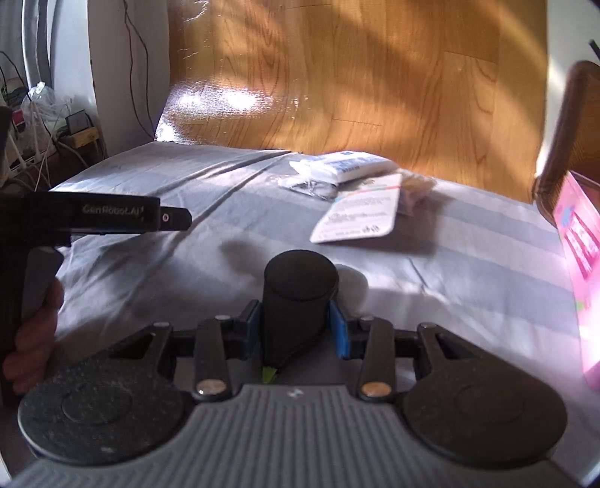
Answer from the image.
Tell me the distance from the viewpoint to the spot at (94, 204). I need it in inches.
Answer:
4.6 in
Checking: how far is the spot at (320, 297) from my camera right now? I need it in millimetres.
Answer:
136 mm
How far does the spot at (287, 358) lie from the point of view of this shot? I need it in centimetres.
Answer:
11.8 cm
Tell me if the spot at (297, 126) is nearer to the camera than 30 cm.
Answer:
no
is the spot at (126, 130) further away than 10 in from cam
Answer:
yes
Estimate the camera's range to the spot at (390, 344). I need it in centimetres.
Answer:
7.7 cm
